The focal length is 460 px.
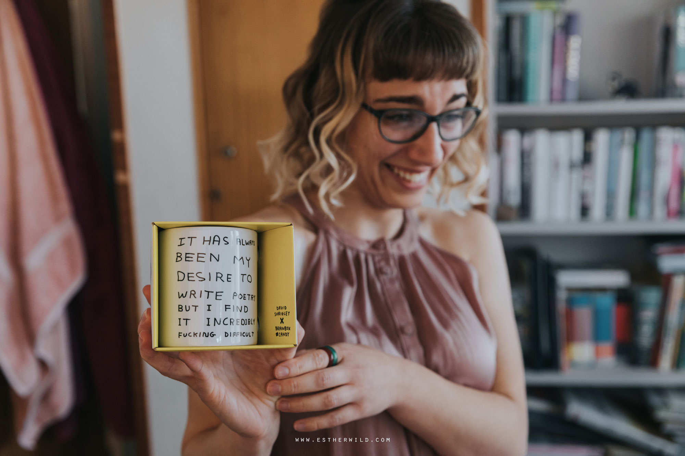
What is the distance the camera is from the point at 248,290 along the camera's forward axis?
1.41 ft

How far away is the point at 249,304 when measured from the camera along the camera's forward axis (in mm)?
428

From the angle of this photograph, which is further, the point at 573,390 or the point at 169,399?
the point at 573,390

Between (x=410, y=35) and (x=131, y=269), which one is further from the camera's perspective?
(x=131, y=269)

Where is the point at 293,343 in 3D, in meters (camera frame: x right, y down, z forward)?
(-0.04, 0.11, 0.42)

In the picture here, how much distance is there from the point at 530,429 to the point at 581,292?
407mm

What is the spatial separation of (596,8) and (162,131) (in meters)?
1.29

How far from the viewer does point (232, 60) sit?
843 millimetres

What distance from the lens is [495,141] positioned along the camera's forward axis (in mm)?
1246

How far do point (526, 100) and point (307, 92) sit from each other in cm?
70

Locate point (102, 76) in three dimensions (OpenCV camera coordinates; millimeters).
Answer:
(-660, -417, 1265)

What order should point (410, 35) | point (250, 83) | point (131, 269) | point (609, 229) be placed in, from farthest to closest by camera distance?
point (609, 229) → point (131, 269) → point (250, 83) → point (410, 35)

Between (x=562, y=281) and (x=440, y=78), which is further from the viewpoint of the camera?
(x=562, y=281)

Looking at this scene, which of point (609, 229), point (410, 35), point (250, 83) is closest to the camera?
point (410, 35)

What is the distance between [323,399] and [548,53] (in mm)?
1077

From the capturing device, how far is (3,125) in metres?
1.02

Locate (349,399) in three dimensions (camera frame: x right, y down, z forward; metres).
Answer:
(0.01, 0.22, 0.59)

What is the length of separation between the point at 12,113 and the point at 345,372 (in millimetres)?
962

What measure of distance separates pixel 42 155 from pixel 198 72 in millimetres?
500

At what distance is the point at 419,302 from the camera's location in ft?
2.53

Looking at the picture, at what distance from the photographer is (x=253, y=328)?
16.9 inches

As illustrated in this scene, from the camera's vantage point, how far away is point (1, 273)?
1008 millimetres

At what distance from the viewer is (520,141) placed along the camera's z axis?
1236 millimetres
